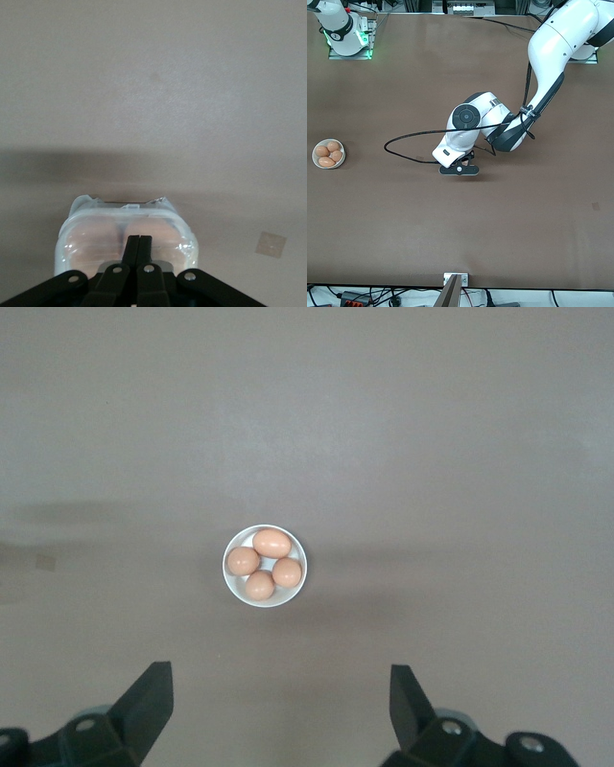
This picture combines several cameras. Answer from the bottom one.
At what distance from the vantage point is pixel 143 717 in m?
0.123

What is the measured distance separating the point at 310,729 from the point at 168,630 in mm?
282

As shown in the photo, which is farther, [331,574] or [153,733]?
[331,574]

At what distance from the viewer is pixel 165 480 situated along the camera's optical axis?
0.556 m

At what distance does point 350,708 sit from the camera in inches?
23.85

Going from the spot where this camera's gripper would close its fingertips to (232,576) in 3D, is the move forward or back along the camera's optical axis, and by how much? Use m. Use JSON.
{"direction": "forward", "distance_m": 0.378}

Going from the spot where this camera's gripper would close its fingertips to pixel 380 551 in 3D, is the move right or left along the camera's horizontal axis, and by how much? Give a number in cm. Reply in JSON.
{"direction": "right", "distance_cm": 12.0}

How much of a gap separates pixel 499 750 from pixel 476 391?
1.836ft

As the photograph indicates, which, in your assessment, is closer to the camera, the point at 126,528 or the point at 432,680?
the point at 126,528

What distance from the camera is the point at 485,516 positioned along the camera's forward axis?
1.870 feet

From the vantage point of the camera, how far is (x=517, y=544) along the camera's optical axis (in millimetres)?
576

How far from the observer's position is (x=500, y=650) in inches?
23.50

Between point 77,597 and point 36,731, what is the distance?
0.782 feet

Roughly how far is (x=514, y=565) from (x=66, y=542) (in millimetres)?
697

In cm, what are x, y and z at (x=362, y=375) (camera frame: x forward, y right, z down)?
(54.2, 7.7, -23.9)

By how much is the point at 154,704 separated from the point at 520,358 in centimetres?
63.8

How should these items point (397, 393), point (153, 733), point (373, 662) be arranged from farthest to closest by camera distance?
point (373, 662), point (397, 393), point (153, 733)

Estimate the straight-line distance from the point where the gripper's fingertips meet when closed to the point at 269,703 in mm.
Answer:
490

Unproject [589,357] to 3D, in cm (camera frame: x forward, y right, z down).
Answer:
(54.2, 41.2, -26.6)

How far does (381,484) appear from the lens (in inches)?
22.12

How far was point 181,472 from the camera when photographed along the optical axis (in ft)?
1.822

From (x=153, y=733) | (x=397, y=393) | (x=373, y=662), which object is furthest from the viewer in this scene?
(x=373, y=662)

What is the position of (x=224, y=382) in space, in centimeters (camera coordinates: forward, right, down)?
(54.0, -12.3, -22.7)

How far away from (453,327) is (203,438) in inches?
15.77

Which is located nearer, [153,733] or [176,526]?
[153,733]

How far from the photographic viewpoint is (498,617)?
23.23 inches

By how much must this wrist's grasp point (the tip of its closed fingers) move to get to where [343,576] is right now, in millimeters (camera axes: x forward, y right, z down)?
(415, 64, 0)
